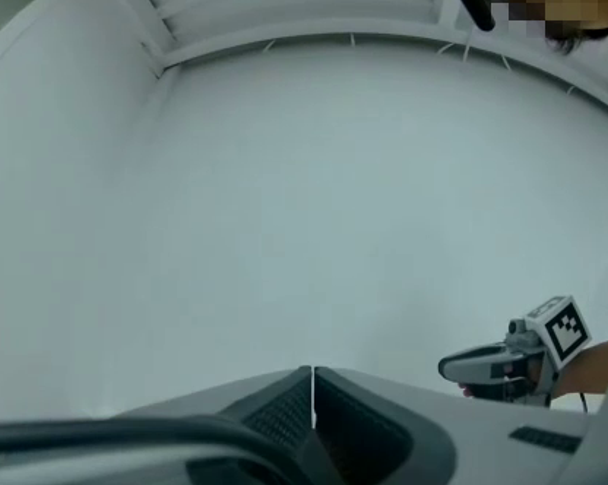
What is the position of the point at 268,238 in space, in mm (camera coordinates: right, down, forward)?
(-140, -15, 858)

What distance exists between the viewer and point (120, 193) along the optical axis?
3.513 ft

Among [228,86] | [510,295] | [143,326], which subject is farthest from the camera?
[228,86]

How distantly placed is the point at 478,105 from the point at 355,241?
1062 mm

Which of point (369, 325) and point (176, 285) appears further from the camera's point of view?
point (176, 285)

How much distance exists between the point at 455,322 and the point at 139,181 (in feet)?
5.407

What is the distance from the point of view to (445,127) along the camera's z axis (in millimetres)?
890

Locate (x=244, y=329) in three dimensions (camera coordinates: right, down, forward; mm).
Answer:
(-222, 322, 770)

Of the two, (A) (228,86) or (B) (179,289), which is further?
(A) (228,86)

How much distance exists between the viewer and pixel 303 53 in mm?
1195

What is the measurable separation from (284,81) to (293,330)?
51.42 inches

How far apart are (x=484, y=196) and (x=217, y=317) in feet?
3.957

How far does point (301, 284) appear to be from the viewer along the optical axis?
788mm

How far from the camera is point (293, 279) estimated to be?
0.797 m

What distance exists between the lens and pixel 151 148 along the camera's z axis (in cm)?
113.7

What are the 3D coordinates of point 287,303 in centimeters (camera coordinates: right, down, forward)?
(-6.1, 21.9, 77.5)

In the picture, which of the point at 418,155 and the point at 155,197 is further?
the point at 155,197

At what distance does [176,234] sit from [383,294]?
35.97 inches

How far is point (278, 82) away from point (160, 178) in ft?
2.784

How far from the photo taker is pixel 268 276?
2.671 feet

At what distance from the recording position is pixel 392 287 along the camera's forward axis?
736mm

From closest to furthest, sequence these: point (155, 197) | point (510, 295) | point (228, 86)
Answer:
point (510, 295) → point (155, 197) → point (228, 86)

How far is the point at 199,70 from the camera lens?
4.327 ft
